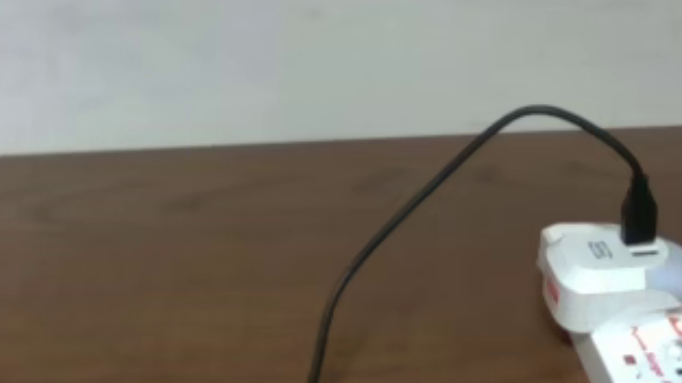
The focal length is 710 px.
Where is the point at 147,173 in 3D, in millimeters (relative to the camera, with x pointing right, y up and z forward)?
(-153, 14, 588)

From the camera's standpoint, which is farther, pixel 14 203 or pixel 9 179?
pixel 9 179

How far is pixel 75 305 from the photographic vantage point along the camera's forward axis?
42.6cm

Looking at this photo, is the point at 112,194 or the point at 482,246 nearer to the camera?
the point at 482,246

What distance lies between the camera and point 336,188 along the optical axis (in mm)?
538

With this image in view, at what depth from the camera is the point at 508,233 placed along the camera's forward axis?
1.511 ft

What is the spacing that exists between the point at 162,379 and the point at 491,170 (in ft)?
0.98

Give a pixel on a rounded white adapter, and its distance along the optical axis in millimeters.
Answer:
(606,266), 336 millimeters

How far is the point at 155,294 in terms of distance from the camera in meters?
0.43

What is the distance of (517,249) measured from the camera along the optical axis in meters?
0.44

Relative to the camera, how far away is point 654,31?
0.58 meters

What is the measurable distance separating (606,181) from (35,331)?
39.5 centimetres

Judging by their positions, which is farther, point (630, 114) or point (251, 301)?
point (630, 114)

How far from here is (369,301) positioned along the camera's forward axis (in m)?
0.41

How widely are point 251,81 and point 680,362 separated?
413 millimetres

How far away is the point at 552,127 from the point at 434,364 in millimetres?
333

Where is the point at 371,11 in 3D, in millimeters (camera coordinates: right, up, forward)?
(26, 143, 577)

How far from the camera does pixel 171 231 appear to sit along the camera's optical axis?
496 mm
